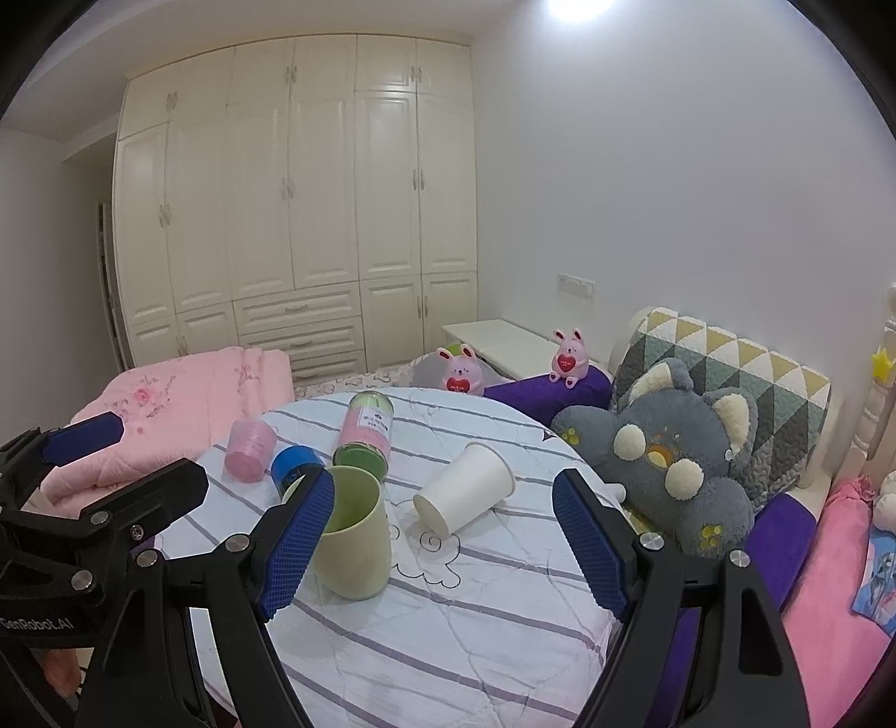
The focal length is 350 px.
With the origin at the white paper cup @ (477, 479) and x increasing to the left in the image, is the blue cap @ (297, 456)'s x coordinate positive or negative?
positive
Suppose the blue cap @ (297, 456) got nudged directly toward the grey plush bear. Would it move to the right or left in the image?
right
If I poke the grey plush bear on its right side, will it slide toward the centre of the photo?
yes
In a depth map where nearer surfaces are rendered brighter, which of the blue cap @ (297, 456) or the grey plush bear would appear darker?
the grey plush bear
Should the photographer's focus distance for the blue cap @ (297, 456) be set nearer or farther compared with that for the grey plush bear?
nearer
